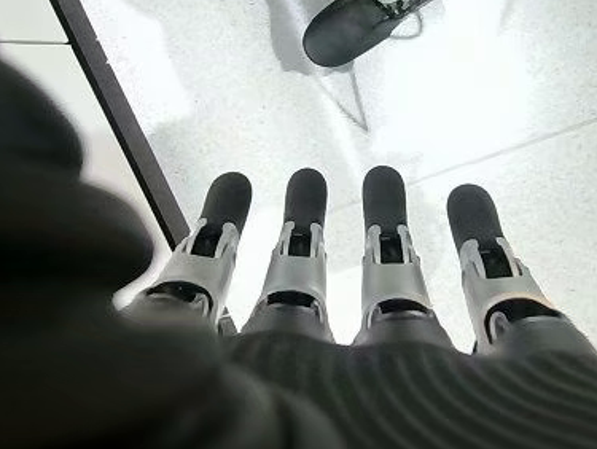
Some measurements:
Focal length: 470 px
est. distance the spot at 177,5 to the spot at 414,212 (mm) ... 384
sensor-to-spot at 414,212 distance (mm) ... 595
Euclidean distance the spot at 257,139 to the spot at 347,67 (mm) ... 142
distance camera to the spot at 177,5 (mm) ... 554
